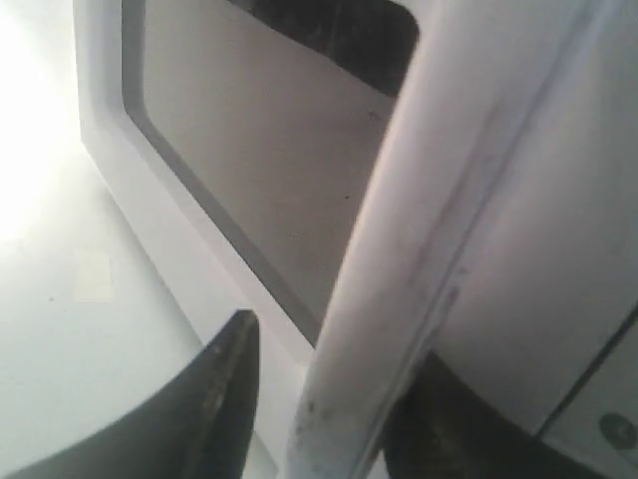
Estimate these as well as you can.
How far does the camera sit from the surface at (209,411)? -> ~75 mm
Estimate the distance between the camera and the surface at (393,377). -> ~86 mm
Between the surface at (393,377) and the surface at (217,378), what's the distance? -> ~30 mm
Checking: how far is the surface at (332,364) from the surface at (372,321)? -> ~13 mm
